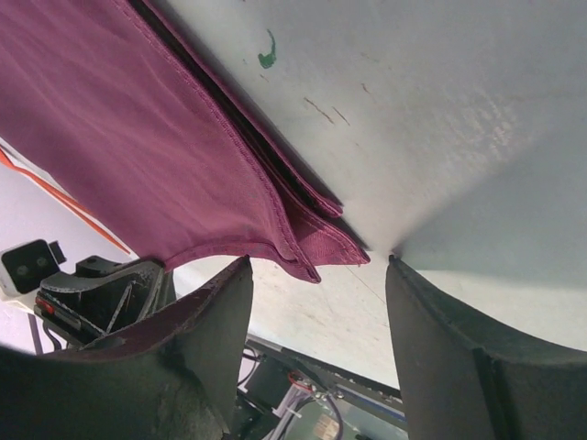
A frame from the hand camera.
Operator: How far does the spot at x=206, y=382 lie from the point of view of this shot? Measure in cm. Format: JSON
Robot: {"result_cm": 9.3}
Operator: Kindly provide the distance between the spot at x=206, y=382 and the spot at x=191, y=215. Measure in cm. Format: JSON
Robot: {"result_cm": 15.9}
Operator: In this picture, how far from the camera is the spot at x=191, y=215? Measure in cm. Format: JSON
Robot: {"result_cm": 24.1}
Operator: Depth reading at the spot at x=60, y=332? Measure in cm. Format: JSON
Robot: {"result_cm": 35.3}
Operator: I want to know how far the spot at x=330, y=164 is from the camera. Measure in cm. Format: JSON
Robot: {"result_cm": 12.0}
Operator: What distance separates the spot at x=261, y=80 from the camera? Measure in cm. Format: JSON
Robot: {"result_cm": 10.8}
